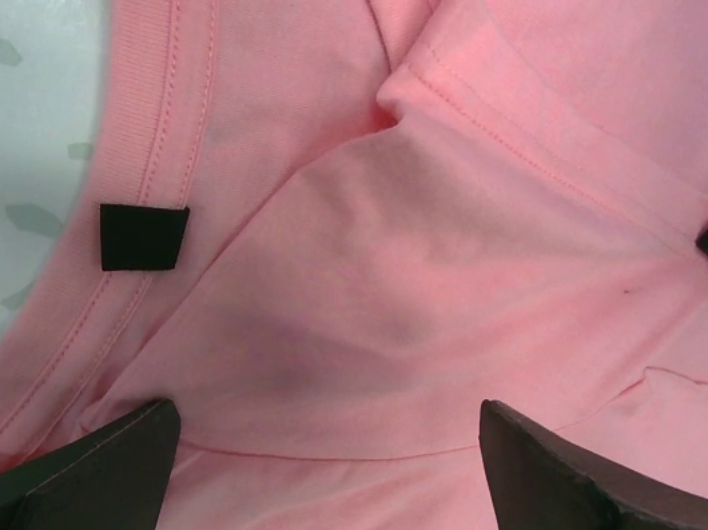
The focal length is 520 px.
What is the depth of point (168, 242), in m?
0.13
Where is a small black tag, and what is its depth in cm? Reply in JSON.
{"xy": [139, 236], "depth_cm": 12.6}
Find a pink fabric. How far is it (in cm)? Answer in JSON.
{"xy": [450, 199], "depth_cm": 16.4}
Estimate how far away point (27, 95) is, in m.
0.11
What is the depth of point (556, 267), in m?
0.19
